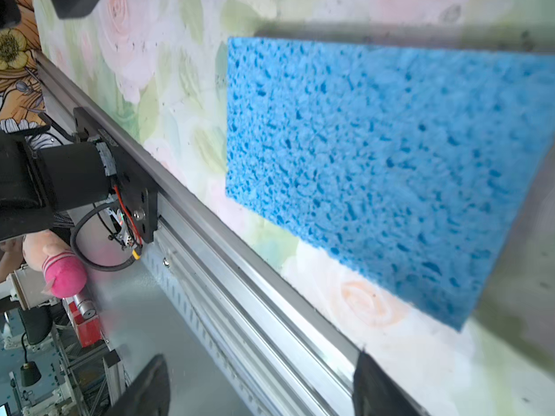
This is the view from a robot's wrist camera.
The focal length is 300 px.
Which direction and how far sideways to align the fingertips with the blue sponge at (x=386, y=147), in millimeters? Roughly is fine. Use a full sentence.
The side-to-side move that centers the gripper on the blue sponge at (x=386, y=147) is 42 mm to the right.

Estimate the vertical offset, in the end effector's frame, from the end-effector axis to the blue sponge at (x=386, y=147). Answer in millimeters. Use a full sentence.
The gripper's vertical error to the blue sponge at (x=386, y=147), expressed in its own frame, is 58 mm up.

